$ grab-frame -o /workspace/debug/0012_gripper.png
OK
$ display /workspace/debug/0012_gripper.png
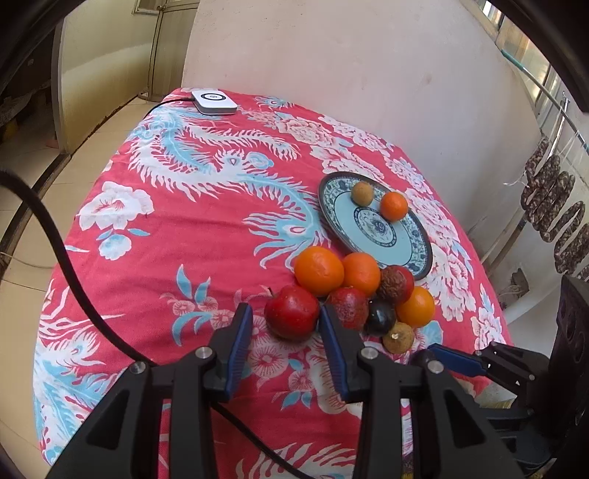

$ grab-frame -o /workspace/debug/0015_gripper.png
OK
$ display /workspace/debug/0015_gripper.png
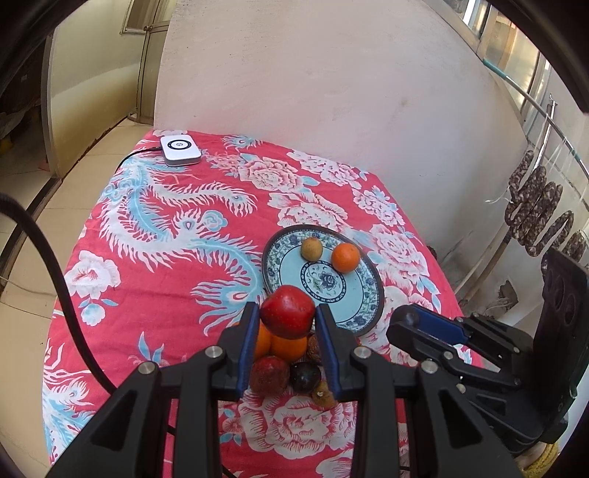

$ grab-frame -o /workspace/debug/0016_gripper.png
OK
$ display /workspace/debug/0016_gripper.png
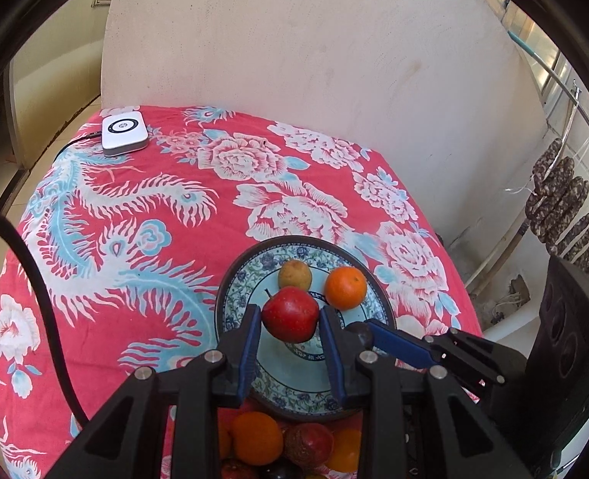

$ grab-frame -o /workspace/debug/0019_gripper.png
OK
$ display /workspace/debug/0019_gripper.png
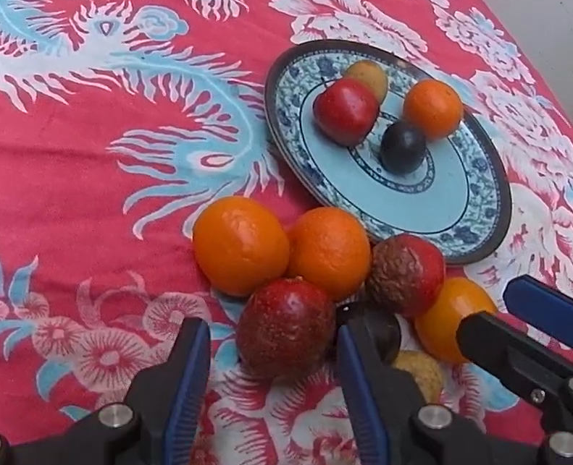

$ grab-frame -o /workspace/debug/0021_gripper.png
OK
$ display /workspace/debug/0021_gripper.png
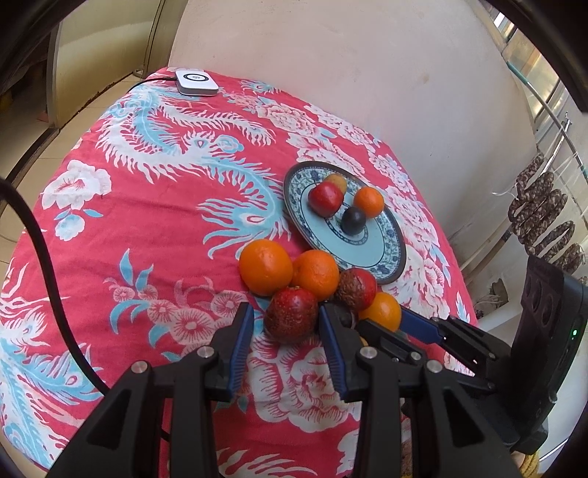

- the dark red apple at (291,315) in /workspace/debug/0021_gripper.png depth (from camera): 11.3 centimetres
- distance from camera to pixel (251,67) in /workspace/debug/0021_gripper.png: 32.4 centimetres
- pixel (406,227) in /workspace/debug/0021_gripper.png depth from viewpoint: 27.8 centimetres
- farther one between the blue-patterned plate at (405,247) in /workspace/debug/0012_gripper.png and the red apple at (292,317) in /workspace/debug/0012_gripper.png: the blue-patterned plate
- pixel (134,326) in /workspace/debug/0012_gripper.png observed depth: 10.3 centimetres
